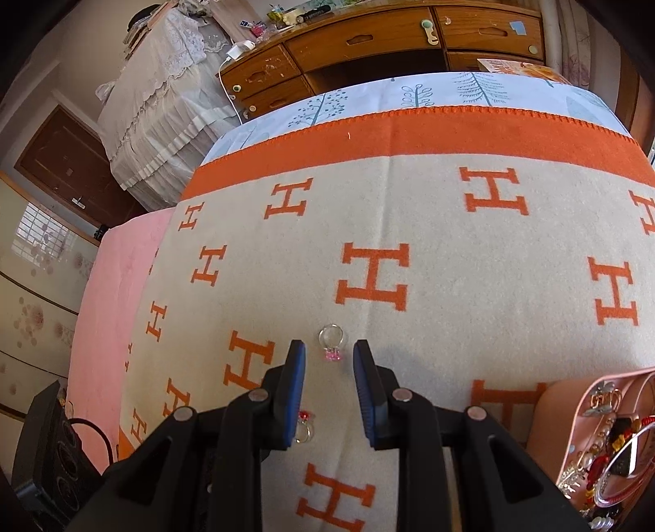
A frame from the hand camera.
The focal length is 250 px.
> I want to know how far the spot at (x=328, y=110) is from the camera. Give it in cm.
Somewhere near 26.6 cm.
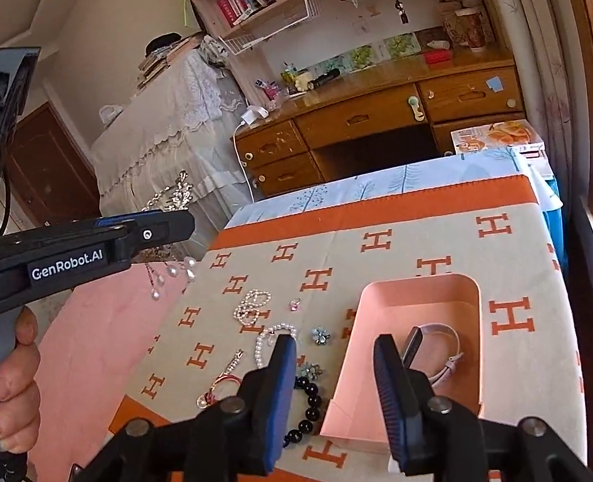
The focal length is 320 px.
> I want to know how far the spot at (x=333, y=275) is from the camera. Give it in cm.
Somewhere near 46.2 cm.
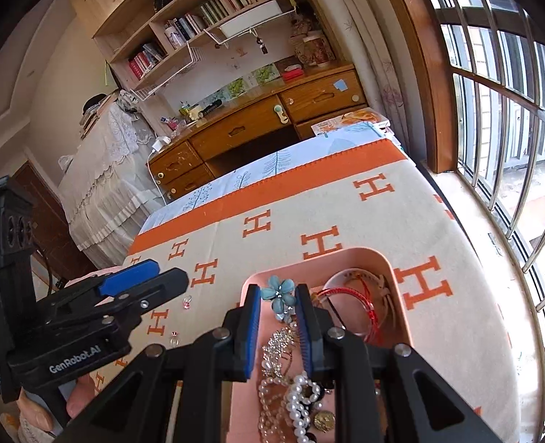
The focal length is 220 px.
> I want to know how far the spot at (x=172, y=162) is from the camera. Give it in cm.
Somewhere near 109.3 cm.
